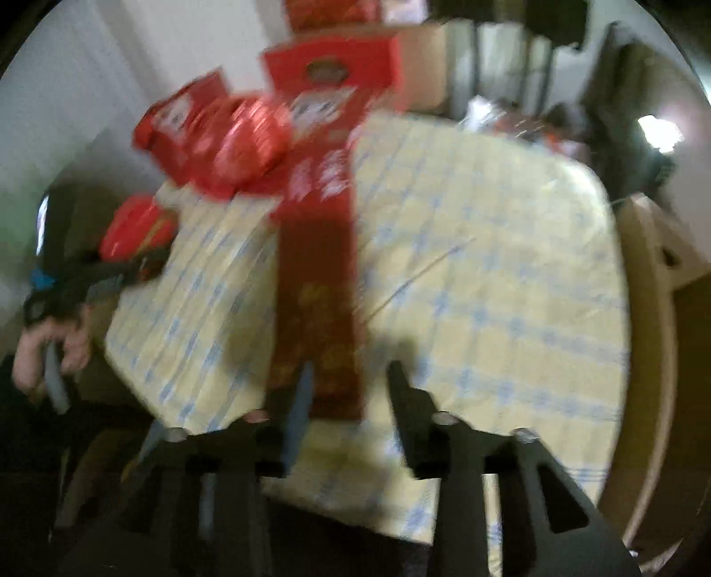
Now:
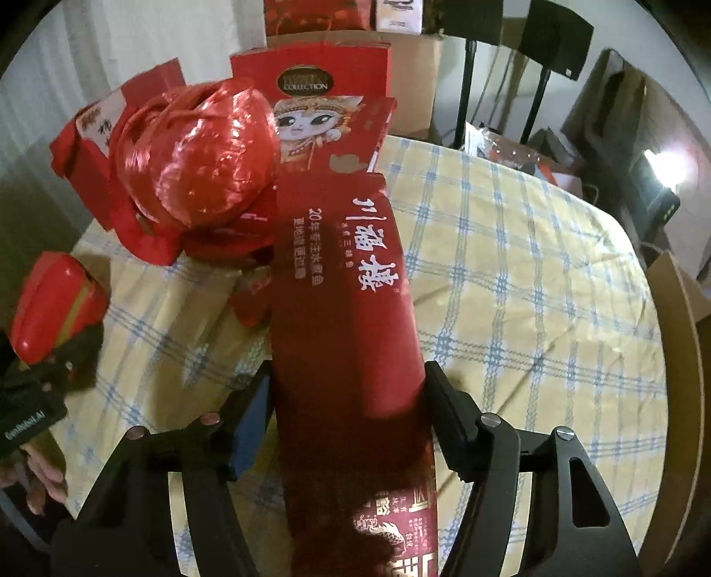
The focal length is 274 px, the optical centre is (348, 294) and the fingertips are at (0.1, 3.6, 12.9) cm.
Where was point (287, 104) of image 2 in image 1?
[307, 94]
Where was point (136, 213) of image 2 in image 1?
[202, 176]
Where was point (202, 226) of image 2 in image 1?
[242, 184]
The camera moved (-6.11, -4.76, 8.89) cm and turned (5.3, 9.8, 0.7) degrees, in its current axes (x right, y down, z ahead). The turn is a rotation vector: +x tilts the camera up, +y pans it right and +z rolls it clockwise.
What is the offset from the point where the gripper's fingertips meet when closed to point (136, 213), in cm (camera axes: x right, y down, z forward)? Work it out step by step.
Match in image 1: (202, 176)
Lens distortion: too large to triangulate
Estimated depth ≈ 13.5 cm
Right of the camera ≈ -14.0 cm
Down from the camera ≈ -5.3 cm
From the fingertips = (right, down, depth) − fingertips = (-14.0, -5.3, 13.5) − (0.1, 3.6, 12.9) = (-14.1, -8.9, 0.6) cm
Would the fingertips close on that exact spot? no
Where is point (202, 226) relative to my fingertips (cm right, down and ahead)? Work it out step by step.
Match in image 1: (242, 184)
Lens distortion: too large to triangulate
Estimated depth ≈ 14.7 cm
Right of the camera ≈ -8.9 cm
Down from the camera ≈ -4.2 cm
From the fingertips = (right, down, depth) − fingertips = (-8.9, -4.2, 14.7) − (0.1, 3.6, 12.9) = (-9.0, -7.8, 1.8) cm
Would the fingertips close on that exact spot? no
